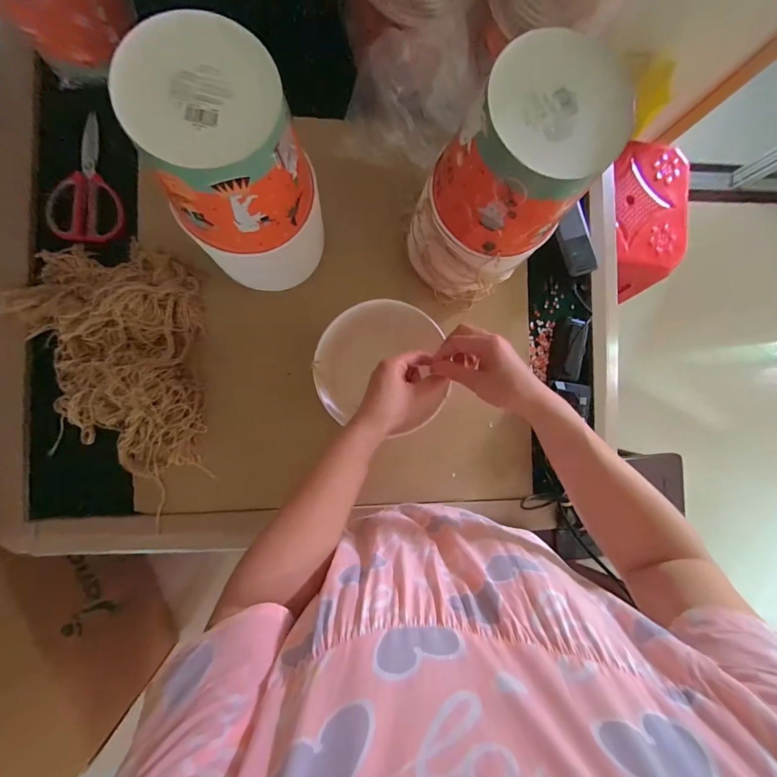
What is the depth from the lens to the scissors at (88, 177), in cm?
51.9
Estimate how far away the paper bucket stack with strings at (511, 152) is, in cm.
44.1
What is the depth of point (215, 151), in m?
0.36
